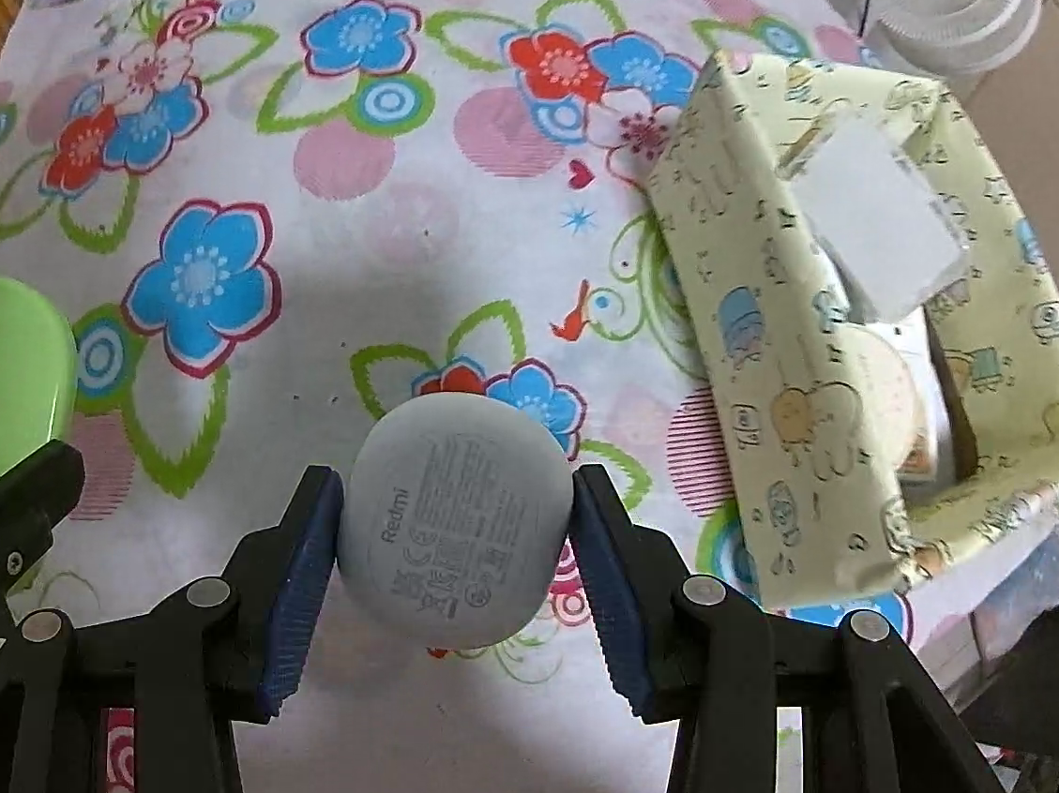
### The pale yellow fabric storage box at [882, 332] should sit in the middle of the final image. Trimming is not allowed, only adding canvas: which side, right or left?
right

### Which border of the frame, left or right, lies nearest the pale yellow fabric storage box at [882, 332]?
right

